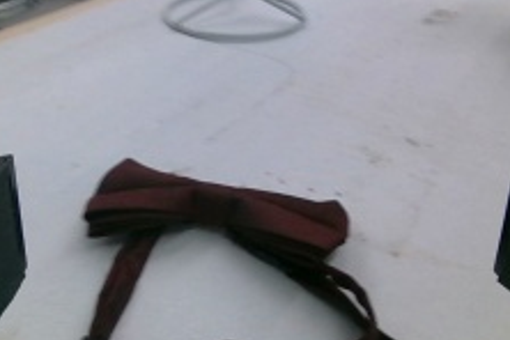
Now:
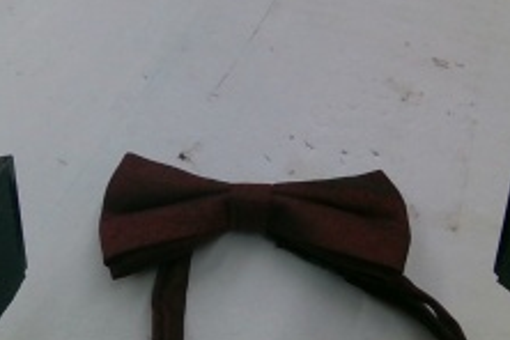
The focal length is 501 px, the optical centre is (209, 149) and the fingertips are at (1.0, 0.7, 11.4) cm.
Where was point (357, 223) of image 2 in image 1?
[300, 221]
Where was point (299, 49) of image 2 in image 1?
[292, 119]
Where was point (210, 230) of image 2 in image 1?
[177, 210]
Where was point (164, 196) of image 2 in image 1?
[145, 183]
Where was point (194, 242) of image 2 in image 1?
[163, 223]
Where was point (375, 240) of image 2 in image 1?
[311, 229]
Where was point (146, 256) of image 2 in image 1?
[120, 219]
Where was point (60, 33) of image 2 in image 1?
[102, 87]
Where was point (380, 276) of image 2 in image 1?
[308, 256]
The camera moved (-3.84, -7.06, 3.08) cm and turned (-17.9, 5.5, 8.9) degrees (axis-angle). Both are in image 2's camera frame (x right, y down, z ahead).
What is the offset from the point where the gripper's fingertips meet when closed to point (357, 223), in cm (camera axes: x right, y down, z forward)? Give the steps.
Match in image 1: (300, 221)
Lens distortion: small
Corrected for the turn = (300, 221) rotated by (17.9, -5.5, -8.9) degrees = (249, 53)
Parallax in y = 53 − 223 = -170 px
Pixels from centre = 53 − 149 = -96 px
Depth = (focal length × move down − pixels from centre × move ahead) ÷ parallax = (501 × (-7.06) − (-96) × 3.08) ÷ (-170) = (-3537.06 − (-295.68)) ÷ (-170) = -3241.38 ÷ (-170) = 19.1 cm
Right of the camera = (x − centre x) × depth ÷ focal length = (357 − 209) × 19.1 ÷ 501 = 5.6 cm
Down from the camera = (y − centre y) × depth ÷ focal length = (223 − 149) × 19.1 ÷ 501 = 2.8 cm
Offset = (right, down, depth) − fingertips = (5.6, 2.8, 19.1) − (1.0, 0.7, 11.4) = (4.6, 2.1, 7.7) cm
Between the fingers? no
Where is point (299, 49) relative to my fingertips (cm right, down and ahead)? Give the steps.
Match in image 1: (292, 119)
Lens distortion: small
Corrected for the turn = (292, 119) rotated by (17.9, -5.5, -8.9) degrees = (229, -55)
Parallax in y = -55 − 49 = -104 px
Pixels from centre = -55 − 149 = -204 px
Depth = (focal length × move down − pixels from centre × move ahead) ÷ parallax = (501 × (-7.06) − (-204) × 3.08) ÷ (-104) = (-3537.06 − (-628.32)) ÷ (-104) = -2908.74 ÷ (-104) = 28.0 cm
Right of the camera = (x − centre x) × depth ÷ focal length = (299 − 209) × 28.0 ÷ 501 = 5.0 cm
Down from the camera = (y − centre y) × depth ÷ focal length = (49 − 149) × 28.0 ÷ 501 = -5.6 cm
Offset = (right, down, depth) − fingertips = (5.0, -5.6, 28.0) − (1.0, 0.7, 11.4) = (4.0, -6.3, 16.6) cm
Between the fingers? no
